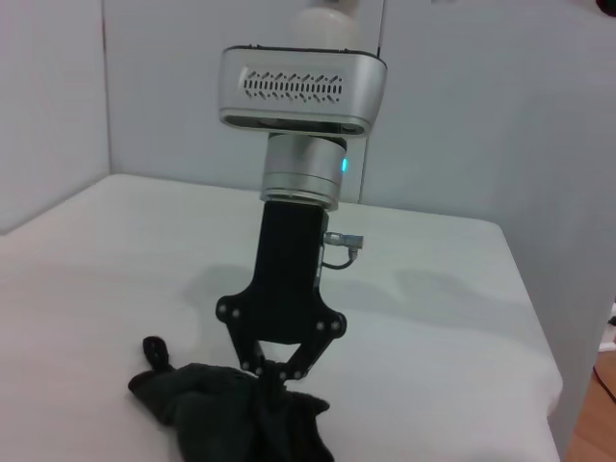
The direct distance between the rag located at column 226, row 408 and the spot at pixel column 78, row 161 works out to 542 mm.
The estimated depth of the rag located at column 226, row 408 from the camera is 399 mm.
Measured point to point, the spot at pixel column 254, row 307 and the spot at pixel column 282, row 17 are 522 mm apart.
